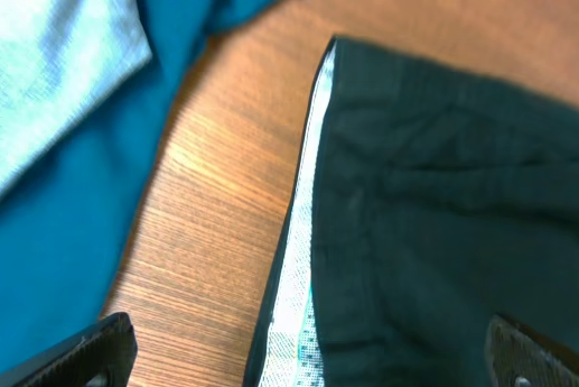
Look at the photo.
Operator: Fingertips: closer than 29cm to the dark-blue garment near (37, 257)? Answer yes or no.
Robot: yes
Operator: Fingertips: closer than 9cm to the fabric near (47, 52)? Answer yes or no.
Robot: no
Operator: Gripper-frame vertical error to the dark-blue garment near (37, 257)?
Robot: 3.8cm down
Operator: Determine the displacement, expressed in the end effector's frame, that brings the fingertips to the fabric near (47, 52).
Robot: 12.0cm left; 6.2cm up; 10.6cm forward
